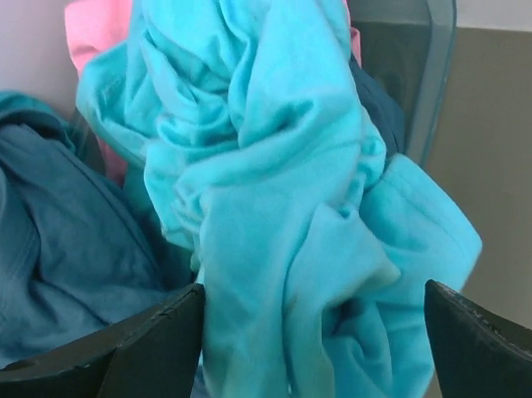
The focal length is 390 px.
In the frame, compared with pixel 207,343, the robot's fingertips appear higher.
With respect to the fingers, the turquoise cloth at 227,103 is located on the left.
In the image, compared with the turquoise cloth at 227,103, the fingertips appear lower.
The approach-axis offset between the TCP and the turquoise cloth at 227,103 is 9 cm.
